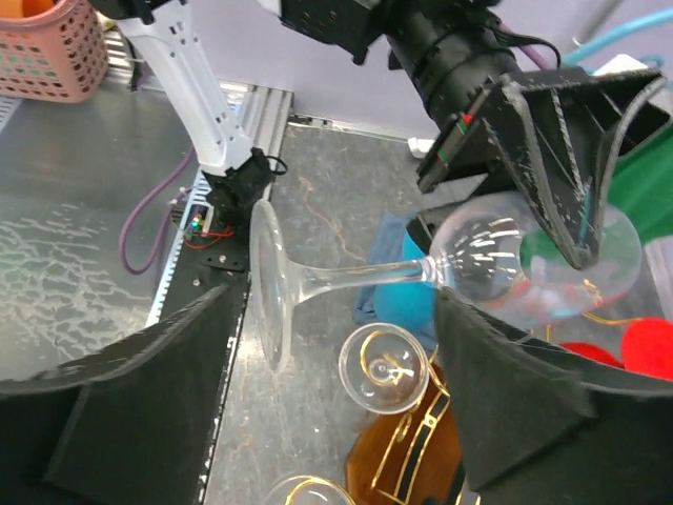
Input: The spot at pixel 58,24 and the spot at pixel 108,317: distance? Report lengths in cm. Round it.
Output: about 44 cm
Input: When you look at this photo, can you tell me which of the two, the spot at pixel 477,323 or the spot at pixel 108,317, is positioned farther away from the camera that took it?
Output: the spot at pixel 108,317
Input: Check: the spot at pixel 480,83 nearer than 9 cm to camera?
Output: no
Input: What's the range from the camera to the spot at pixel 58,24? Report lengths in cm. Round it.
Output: about 60 cm
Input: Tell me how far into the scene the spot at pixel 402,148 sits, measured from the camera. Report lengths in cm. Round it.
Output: about 80 cm
